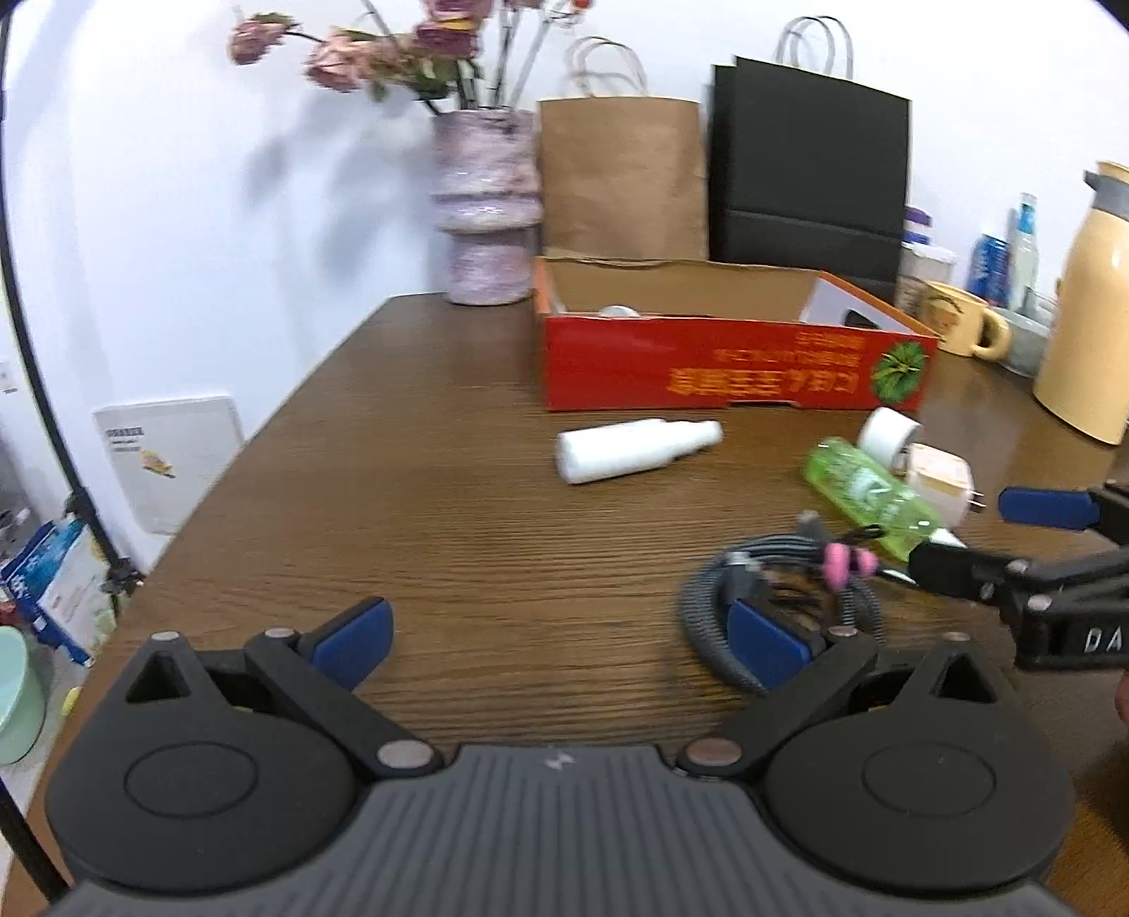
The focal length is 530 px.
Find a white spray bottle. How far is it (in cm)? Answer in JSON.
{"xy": [635, 451], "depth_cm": 29.1}
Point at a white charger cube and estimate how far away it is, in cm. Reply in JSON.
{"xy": [938, 480], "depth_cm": 24.0}
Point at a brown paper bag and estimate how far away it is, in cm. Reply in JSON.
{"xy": [622, 176], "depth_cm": 57.0}
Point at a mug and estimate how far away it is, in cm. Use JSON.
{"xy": [960, 317], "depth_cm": 51.1}
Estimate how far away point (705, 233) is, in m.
0.602
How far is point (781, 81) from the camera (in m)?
0.455
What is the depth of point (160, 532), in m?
0.967
